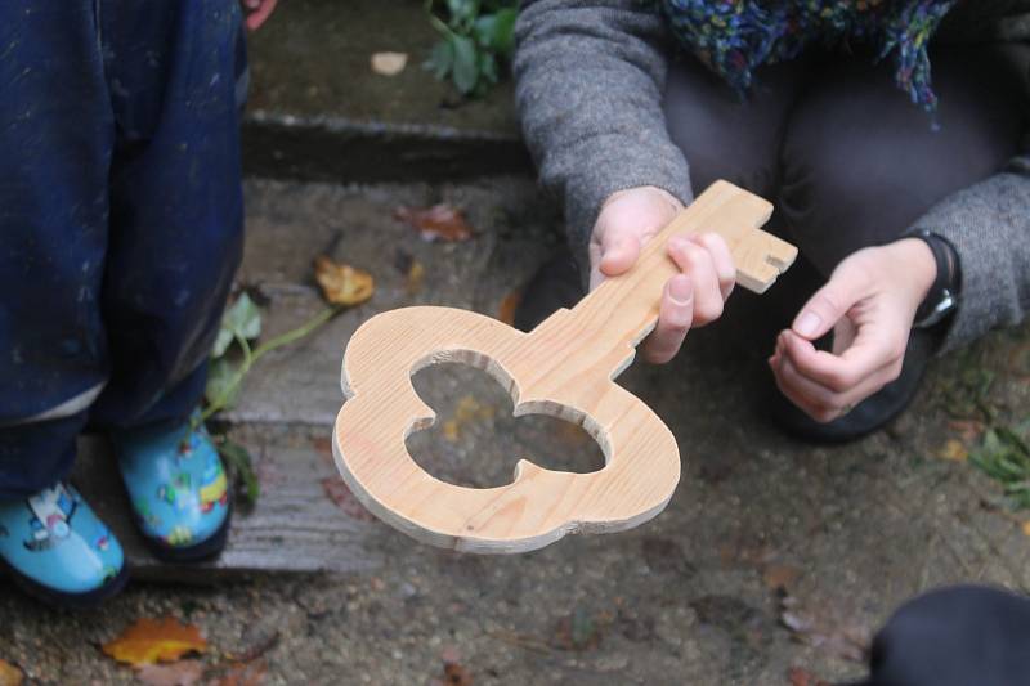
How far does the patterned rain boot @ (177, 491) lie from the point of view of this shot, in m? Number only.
1.49
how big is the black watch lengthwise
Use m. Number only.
0.07
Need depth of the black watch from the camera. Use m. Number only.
1.40
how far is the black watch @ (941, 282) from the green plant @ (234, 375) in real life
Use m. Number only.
0.67
